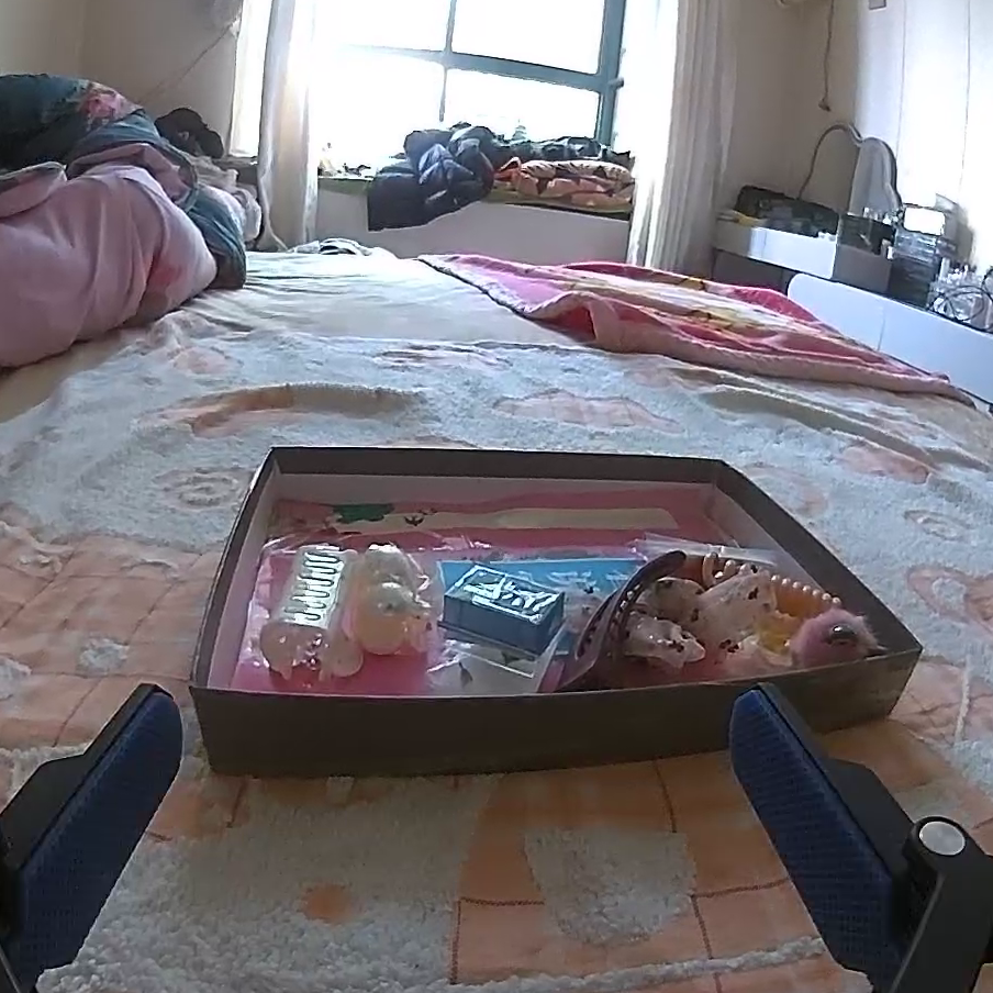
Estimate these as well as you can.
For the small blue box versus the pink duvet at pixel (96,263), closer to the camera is the small blue box.
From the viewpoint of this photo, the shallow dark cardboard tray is 21.0 centimeters away.
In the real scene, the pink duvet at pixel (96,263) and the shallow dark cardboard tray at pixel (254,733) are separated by 70.5 centimeters, point to point.
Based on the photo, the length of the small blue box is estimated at 4.6 centimeters.
